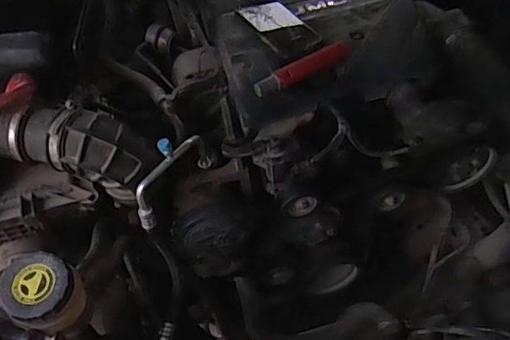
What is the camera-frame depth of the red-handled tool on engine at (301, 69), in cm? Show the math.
Edges: (254, 91), (347, 46)
Real size across the view ~ 15.8 cm
Size in the image = sqrt((347 - 254)**2 + (91 - 46)**2) = 103 px
Focal length ~ 490 px
Depth = focal length * real size / size in the image = 490 * 15.8 / 103 = 75.2 cm
